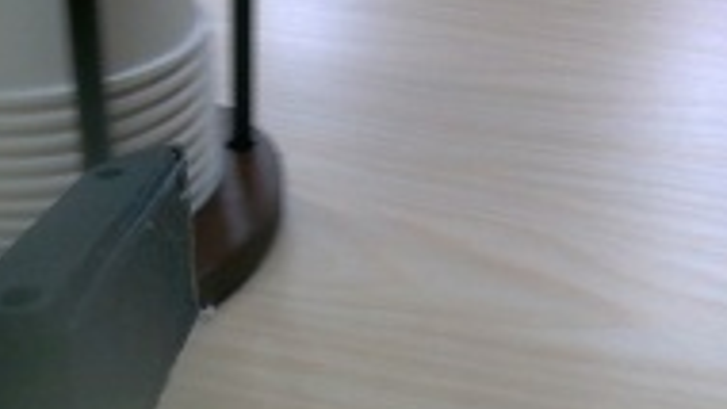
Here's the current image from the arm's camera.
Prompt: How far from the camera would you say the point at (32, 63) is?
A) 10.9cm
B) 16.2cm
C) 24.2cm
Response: B) 16.2cm

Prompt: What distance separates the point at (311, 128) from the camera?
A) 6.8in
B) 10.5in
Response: B) 10.5in

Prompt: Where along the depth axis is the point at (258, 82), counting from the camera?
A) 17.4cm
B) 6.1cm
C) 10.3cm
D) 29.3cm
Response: D) 29.3cm

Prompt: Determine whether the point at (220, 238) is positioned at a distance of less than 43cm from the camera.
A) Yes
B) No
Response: A) Yes

